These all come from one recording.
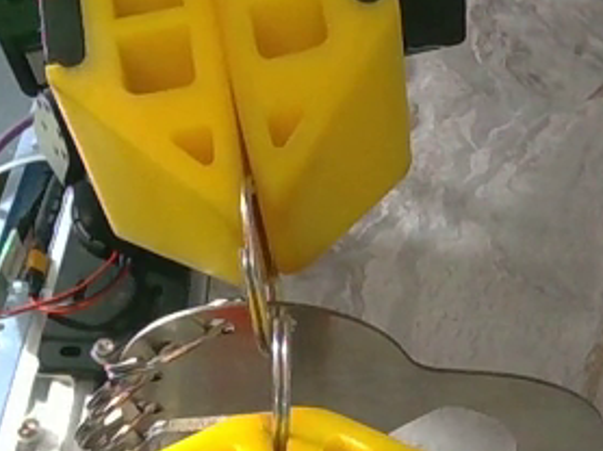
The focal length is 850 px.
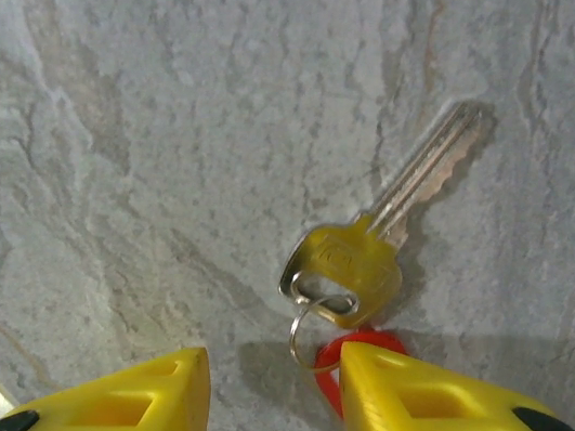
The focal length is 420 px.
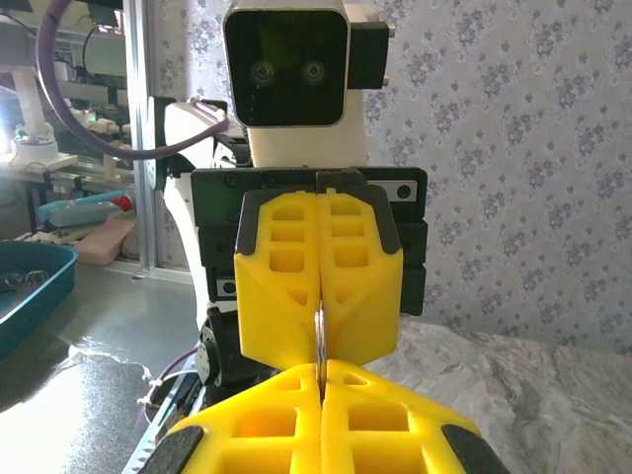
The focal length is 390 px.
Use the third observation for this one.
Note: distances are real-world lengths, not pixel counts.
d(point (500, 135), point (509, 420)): 42.9 cm
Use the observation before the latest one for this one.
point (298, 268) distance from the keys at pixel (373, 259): 1.6 cm
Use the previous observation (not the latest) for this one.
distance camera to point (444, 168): 8.3 cm
